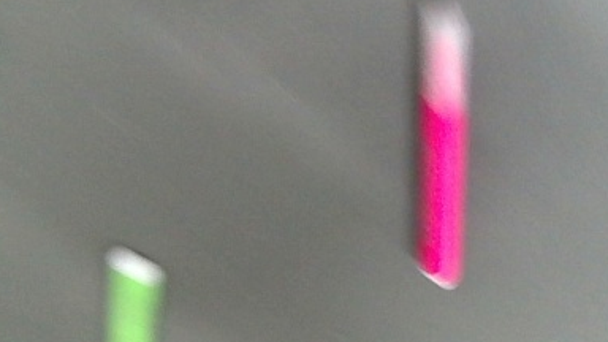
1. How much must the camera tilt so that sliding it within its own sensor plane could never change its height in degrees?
34°
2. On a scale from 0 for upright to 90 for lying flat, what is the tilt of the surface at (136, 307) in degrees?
86°
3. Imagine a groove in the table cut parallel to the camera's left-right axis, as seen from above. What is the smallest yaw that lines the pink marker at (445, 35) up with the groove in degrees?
85°
